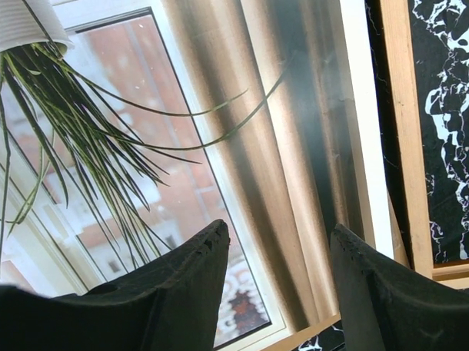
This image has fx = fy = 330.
forward reach from the fingertips to the pane seen at x=118, y=55: 3.8 inches
lateral gap from the jaws to the pane seen at x=118, y=55: left 3.6 inches
